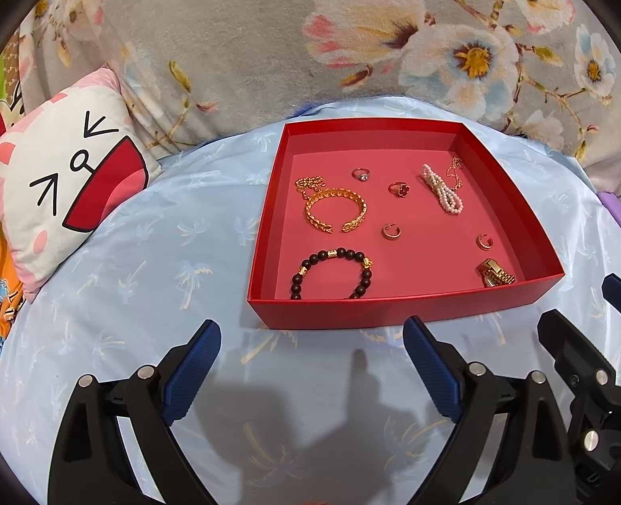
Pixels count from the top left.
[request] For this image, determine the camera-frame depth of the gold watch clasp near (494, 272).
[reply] roughly 6.5 inches
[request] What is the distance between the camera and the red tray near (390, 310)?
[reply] roughly 5.5 inches
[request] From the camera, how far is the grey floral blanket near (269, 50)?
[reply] roughly 10.7 inches
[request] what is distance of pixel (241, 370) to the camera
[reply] roughly 6.0 inches
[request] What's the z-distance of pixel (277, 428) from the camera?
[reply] roughly 4.9 inches
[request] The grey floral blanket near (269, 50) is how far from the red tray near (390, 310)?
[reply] roughly 14.9 inches
